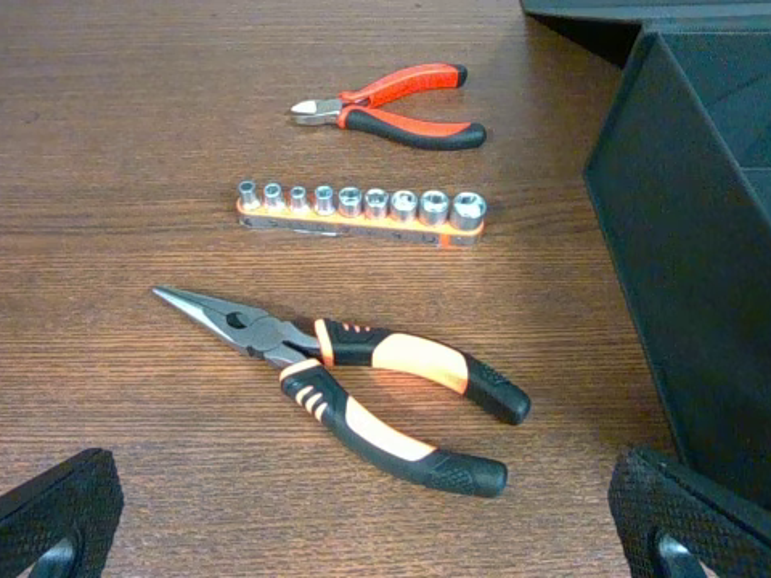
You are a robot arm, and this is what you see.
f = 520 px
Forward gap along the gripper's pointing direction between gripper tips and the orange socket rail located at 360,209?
About 17.4 cm
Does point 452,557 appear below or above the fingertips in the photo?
Below
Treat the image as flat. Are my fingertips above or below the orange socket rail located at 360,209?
Below
